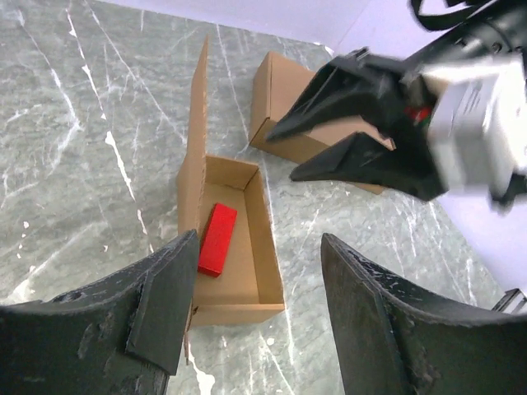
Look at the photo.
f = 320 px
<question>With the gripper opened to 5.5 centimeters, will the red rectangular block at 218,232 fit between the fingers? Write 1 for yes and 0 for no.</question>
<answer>1</answer>
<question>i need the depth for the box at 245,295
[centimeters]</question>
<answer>Roughly 35.7 centimeters from the viewpoint.</answer>
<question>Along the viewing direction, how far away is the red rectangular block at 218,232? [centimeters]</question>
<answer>It's 36.5 centimeters away.</answer>
